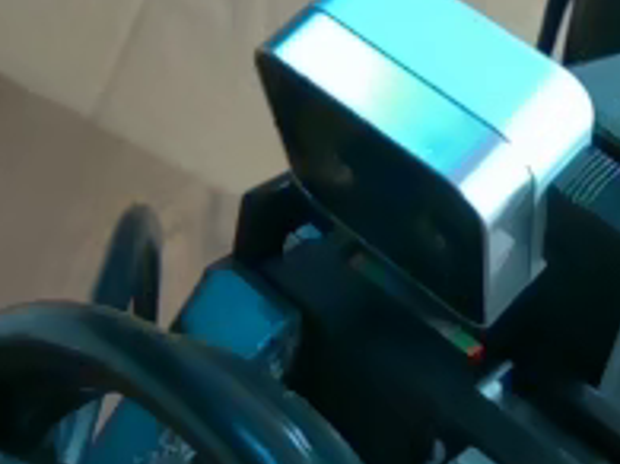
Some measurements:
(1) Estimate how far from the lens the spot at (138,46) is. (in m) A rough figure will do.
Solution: ~0.91 m
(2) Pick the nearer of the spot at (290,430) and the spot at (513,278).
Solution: The spot at (290,430)
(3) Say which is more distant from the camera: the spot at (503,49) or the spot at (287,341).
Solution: The spot at (287,341)
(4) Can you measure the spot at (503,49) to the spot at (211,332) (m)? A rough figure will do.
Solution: ~0.08 m
